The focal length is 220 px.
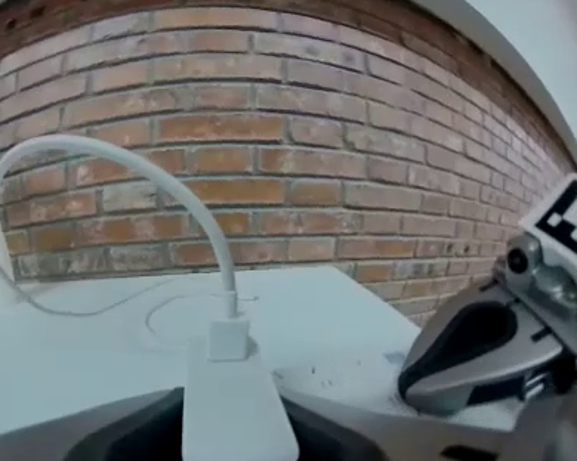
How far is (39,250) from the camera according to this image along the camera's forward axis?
285mm

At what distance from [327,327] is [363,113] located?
1.466ft

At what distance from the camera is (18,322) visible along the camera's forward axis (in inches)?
6.24

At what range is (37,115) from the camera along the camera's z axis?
255 millimetres

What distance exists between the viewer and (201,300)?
30.5cm

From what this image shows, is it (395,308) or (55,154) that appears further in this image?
(395,308)

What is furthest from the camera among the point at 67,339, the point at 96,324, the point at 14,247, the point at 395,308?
the point at 395,308

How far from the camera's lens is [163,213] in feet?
1.239

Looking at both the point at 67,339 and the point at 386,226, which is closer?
the point at 67,339

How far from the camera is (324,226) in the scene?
1.637 feet

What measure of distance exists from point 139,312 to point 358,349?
290 millimetres

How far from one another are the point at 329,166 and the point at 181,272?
37.3cm

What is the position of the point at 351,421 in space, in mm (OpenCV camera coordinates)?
(25, 60, 59)

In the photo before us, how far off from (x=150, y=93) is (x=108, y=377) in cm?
45.4

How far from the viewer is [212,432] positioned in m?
0.052

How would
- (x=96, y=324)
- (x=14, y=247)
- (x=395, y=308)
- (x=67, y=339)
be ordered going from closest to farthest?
(x=67, y=339)
(x=96, y=324)
(x=14, y=247)
(x=395, y=308)

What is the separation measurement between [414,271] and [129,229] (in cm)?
72.0

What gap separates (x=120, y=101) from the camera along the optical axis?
1.050 ft

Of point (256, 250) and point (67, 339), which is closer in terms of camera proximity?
point (67, 339)

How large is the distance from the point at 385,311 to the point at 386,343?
85 mm

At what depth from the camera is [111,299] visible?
0.897ft

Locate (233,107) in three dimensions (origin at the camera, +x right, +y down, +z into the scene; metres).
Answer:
(-0.090, -0.232, 0.395)

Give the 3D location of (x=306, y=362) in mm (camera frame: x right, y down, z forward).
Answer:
(24, 129, 202)
